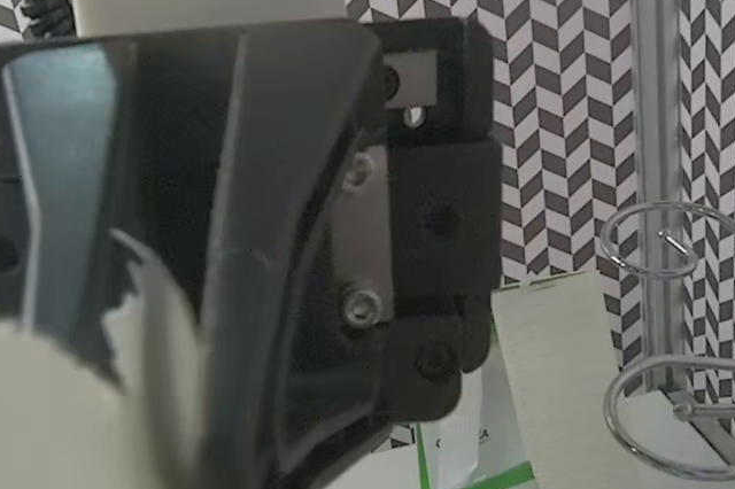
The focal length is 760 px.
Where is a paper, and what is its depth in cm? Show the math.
Pixel: (555, 342)
Opposite edges: (516, 408), (606, 386)
Size in the image = sqrt((606 - 516)^2 + (408 - 386)^2) = 93 px
Real size ≈ 5.9 cm
Distance from the camera = focal length * real size / size in the image = 760 * 5.9 / 93 = 48.2 cm
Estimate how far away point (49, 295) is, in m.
0.088
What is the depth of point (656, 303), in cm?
79.3
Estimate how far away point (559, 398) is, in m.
0.492
